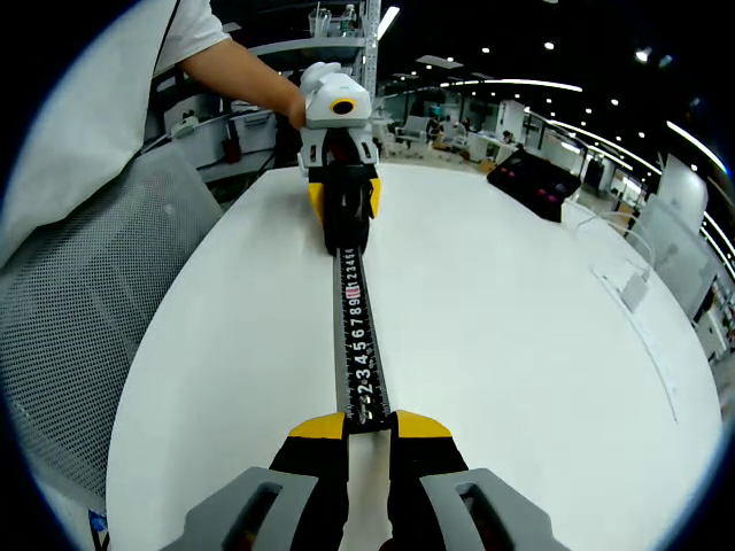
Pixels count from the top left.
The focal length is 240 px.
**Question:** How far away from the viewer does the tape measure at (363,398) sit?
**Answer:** 118 millimeters

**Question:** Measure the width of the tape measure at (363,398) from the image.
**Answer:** 27 millimeters

